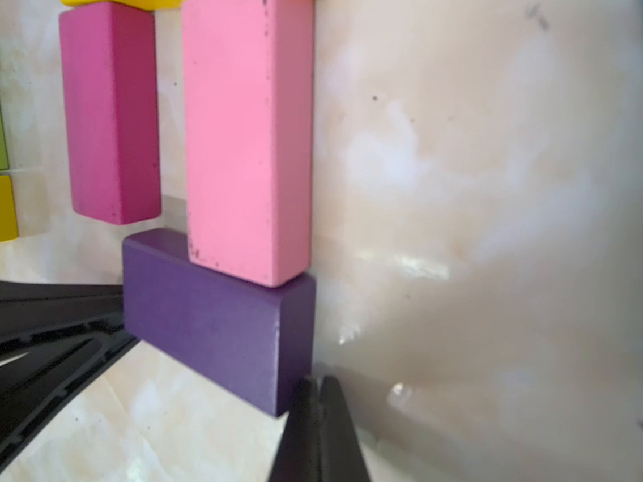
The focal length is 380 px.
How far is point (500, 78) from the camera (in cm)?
7.1
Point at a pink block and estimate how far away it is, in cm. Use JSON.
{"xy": [248, 26], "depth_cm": 8.0}
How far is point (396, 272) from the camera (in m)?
0.086
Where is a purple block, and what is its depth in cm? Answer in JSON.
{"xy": [237, 328], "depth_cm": 8.9}
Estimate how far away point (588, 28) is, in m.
0.063
